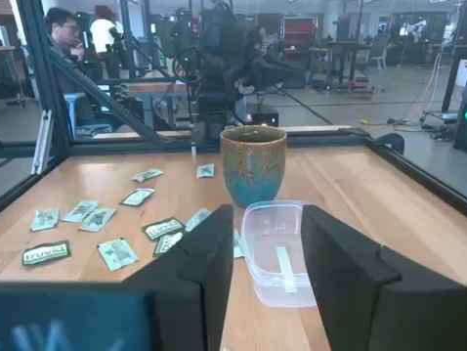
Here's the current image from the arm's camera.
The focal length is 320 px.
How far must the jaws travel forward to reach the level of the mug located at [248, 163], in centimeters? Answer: about 32.1 centimetres
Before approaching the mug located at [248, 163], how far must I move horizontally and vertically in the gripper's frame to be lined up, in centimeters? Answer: right by 0.2 centimetres; down by 8.4 centimetres
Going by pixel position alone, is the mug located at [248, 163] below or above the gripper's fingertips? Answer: above
